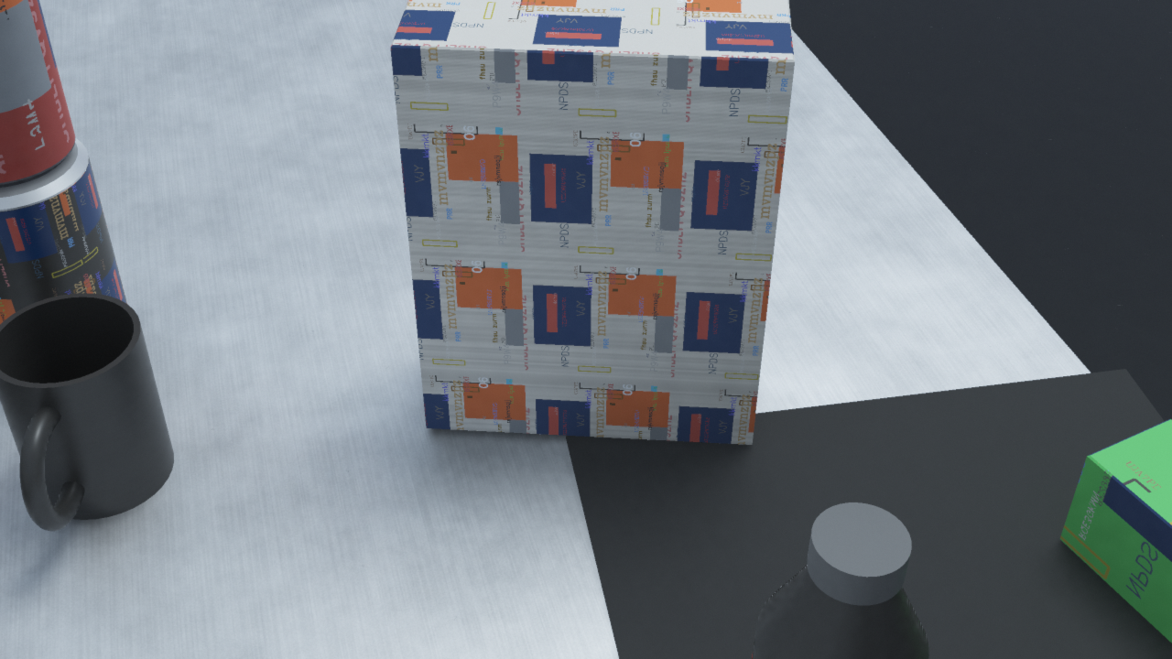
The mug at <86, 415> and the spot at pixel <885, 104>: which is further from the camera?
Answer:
spot at pixel <885, 104>
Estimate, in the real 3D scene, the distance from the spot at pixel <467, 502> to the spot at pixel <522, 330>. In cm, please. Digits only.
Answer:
8.5
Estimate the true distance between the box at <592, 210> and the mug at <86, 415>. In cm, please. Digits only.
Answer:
23.7
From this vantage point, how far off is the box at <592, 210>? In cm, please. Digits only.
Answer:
59.3
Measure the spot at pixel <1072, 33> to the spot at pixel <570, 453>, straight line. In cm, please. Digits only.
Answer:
251.9
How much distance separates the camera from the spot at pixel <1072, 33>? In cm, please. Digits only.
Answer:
287.1
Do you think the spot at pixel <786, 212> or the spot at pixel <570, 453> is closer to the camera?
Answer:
spot at pixel <570, 453>
